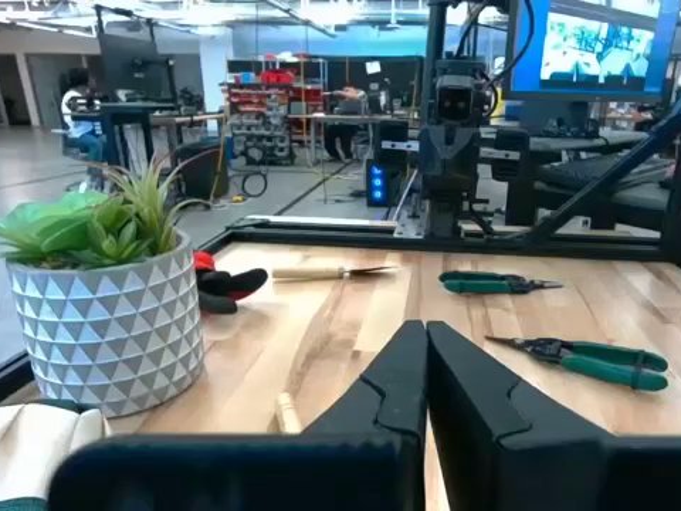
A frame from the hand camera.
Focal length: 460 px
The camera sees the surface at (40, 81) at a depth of 4422 mm.
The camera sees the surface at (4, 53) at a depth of 4349 mm.
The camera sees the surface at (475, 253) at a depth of 515 mm.
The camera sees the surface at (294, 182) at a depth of 3666 mm.
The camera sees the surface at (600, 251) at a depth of 505 mm.
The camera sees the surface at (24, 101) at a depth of 4492 mm.
